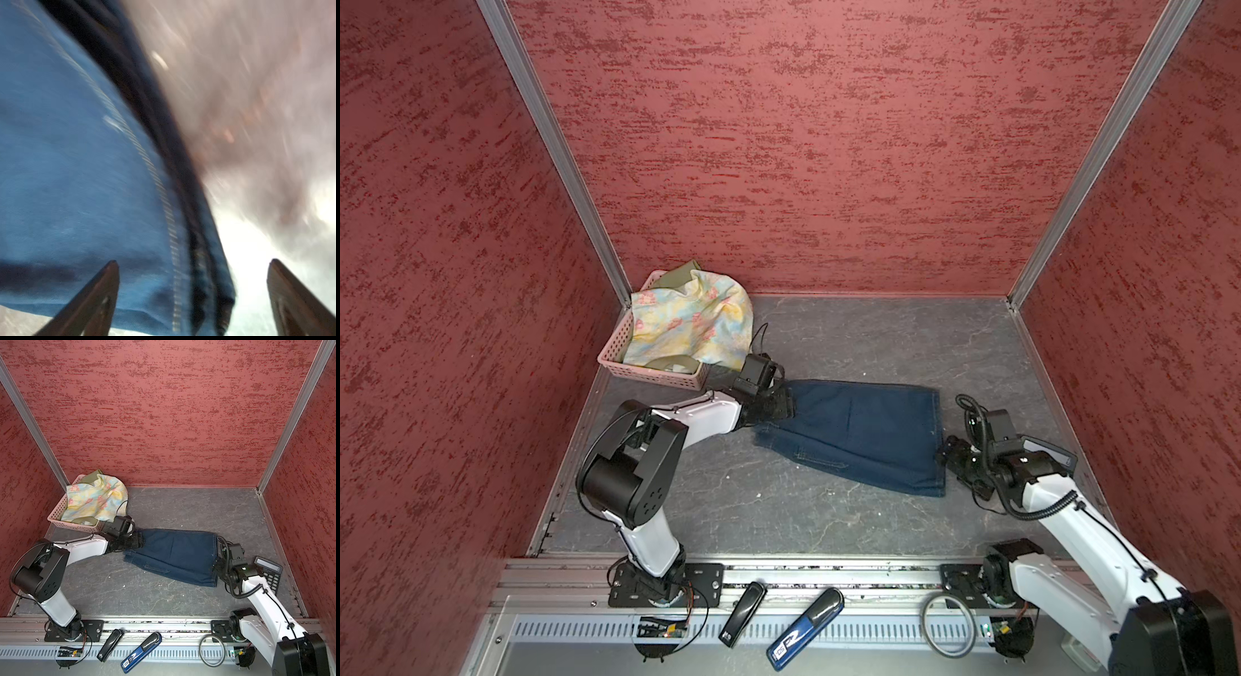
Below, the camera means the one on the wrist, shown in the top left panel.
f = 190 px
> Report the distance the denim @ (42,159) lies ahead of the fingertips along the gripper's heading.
2.7 inches more.
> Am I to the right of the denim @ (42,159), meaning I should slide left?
yes
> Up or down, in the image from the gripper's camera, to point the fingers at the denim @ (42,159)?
Direction: up.
